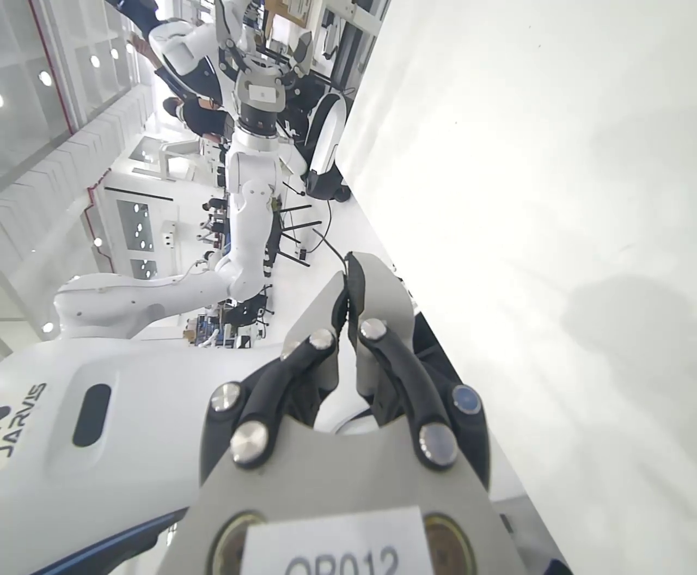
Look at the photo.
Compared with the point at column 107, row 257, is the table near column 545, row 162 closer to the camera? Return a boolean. True
